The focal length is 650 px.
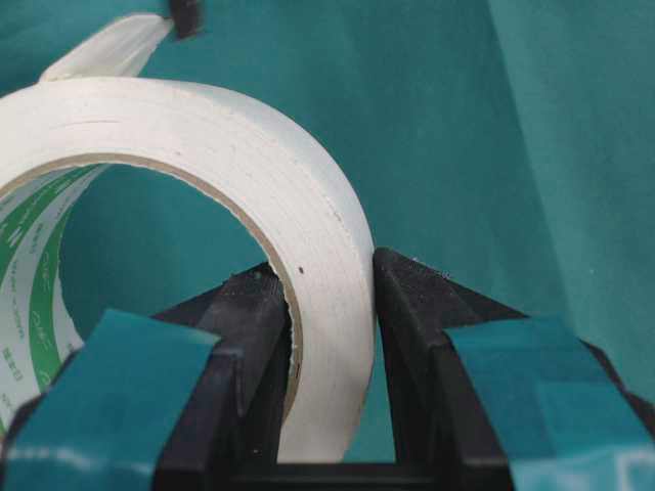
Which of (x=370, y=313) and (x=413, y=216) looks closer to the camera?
(x=370, y=313)

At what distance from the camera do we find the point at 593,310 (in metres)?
0.274

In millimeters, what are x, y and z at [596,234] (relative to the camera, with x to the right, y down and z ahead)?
(117, -2, 271)

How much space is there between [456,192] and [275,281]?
0.552 ft

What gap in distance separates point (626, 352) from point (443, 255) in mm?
87

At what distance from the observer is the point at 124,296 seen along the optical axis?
0.974ft

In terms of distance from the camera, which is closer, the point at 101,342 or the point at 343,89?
the point at 101,342

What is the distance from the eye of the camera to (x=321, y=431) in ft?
0.444

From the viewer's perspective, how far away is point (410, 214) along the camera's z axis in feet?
0.914

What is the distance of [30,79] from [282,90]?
0.385 ft

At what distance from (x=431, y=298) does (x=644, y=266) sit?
200mm

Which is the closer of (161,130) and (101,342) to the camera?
(101,342)

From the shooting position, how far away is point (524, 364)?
8.0 cm

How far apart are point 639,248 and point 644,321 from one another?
31mm

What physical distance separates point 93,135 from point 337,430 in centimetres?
7.6

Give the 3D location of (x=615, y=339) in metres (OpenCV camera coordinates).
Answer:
(0.127, 0.042, 0.274)

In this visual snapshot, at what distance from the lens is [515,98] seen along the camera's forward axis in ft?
0.887

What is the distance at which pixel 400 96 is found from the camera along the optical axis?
0.902ft

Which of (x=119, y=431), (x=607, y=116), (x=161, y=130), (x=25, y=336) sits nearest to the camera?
(x=119, y=431)

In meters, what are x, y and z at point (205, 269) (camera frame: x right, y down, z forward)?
(-0.049, 0.013, 0.290)

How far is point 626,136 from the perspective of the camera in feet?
0.875

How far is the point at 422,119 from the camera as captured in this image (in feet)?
0.902

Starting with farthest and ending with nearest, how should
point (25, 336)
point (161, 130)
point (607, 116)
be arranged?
1. point (607, 116)
2. point (25, 336)
3. point (161, 130)
